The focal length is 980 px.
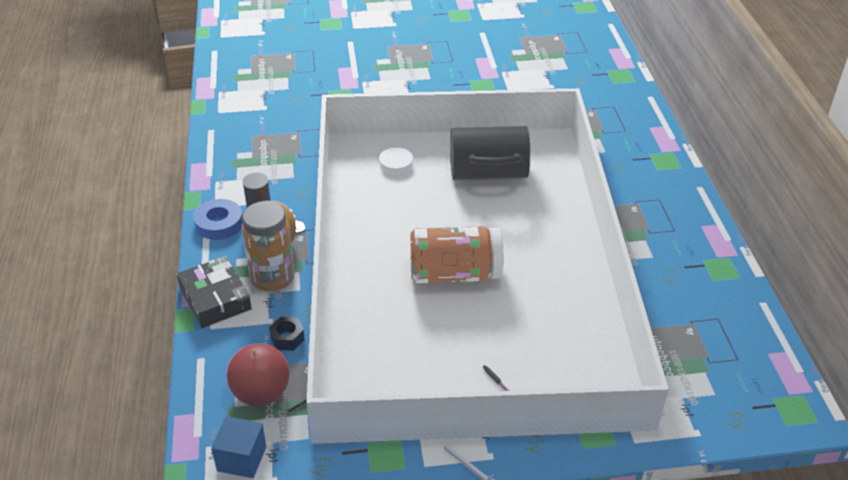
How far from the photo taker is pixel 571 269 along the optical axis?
132.7cm

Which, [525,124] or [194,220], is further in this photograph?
[525,124]

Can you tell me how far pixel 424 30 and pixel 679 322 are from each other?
31.70 inches

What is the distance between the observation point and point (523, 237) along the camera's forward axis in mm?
1375

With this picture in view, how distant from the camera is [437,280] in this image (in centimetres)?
128.0

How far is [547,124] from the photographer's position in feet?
5.126

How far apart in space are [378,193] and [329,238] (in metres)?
0.119

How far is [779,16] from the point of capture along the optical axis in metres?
3.090

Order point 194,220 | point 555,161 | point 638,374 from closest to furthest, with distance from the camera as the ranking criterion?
point 638,374
point 194,220
point 555,161

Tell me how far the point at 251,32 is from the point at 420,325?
2.622 ft

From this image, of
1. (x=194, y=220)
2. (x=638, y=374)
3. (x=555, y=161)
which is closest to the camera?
(x=638, y=374)

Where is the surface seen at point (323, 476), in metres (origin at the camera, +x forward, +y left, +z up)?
(1.084, 0.112, -0.263)

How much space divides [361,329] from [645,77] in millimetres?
753

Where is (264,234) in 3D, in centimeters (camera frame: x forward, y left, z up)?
(122.6, 20.0, 0.7)

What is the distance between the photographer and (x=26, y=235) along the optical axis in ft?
7.582

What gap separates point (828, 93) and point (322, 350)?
2.081 metres

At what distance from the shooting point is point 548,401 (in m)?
1.086

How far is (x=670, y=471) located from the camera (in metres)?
1.100

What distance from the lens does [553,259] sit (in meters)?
1.342

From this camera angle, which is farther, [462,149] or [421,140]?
[421,140]

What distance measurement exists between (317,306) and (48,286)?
1.219 metres

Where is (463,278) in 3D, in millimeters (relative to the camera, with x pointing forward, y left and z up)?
(1278, -52, -50)
